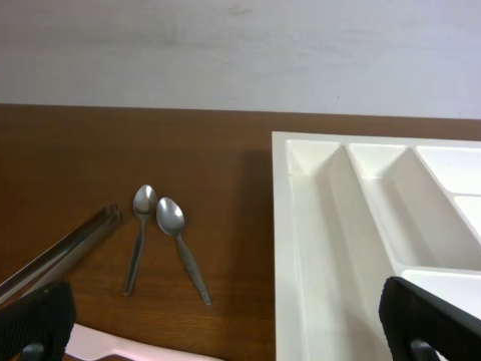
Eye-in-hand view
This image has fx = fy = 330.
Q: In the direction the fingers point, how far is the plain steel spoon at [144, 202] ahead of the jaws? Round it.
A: Roughly 26 centimetres.
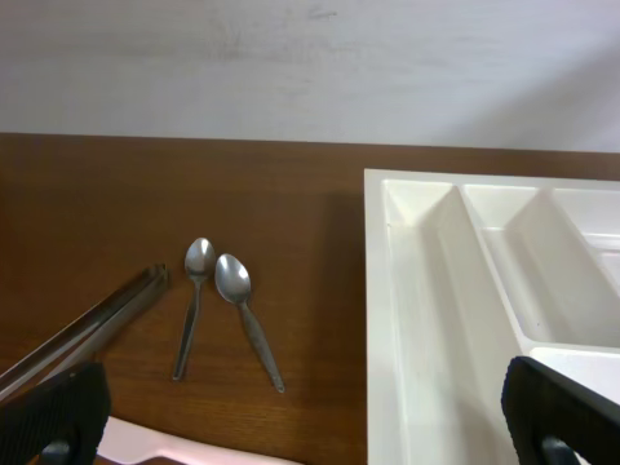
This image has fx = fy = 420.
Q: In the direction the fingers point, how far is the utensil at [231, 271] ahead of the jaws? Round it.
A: Roughly 23 centimetres.
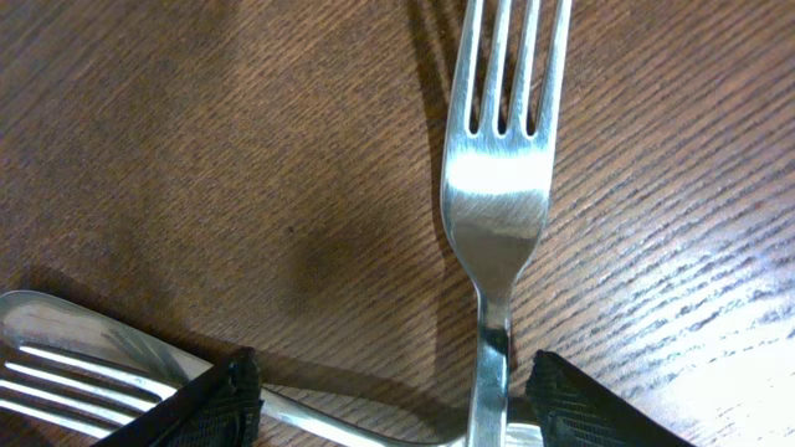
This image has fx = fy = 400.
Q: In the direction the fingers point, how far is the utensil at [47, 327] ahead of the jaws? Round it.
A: Roughly 2 centimetres.
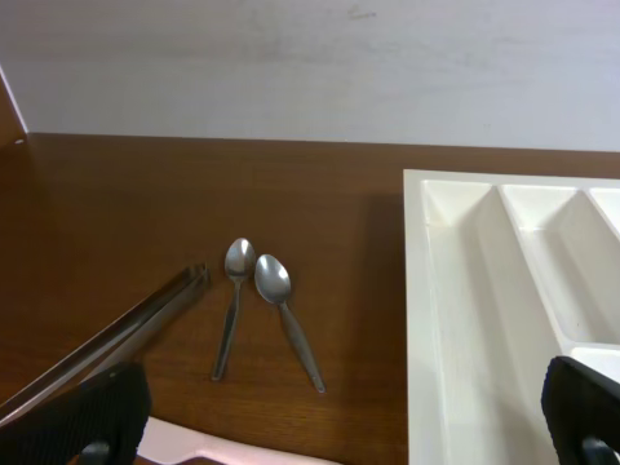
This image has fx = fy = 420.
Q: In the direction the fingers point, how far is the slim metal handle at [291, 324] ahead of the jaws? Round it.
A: Roughly 19 centimetres.
